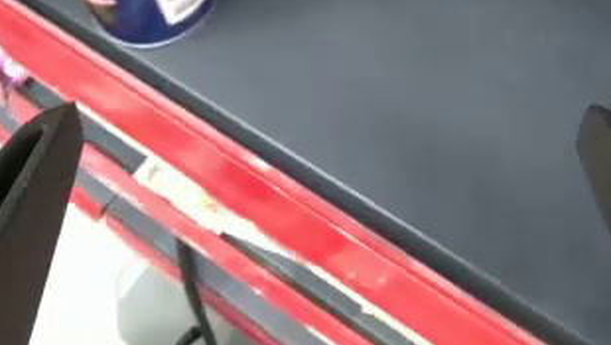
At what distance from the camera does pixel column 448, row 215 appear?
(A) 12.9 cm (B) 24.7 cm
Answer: B
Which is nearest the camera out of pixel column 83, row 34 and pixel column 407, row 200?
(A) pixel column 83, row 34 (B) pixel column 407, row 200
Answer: B
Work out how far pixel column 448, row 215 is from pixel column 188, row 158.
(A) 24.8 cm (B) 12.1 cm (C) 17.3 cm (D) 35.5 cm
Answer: B
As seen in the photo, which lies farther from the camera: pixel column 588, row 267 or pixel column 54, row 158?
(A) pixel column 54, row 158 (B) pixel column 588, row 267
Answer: B
